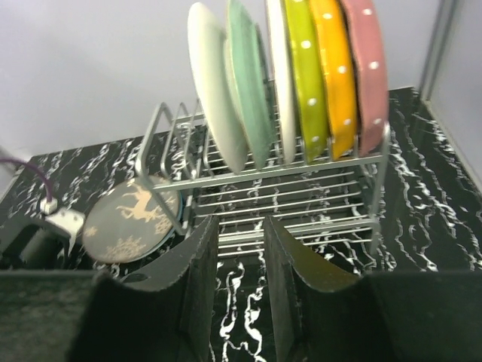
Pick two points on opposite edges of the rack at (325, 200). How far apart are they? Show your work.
Physical size ≈ 32.1 cm
Edges: (136, 170), (379, 200)
Size in the image = sqrt((379 - 136)^2 + (200 - 170)^2) = 245 px
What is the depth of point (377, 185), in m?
0.372
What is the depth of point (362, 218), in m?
0.516
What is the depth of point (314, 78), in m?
0.260
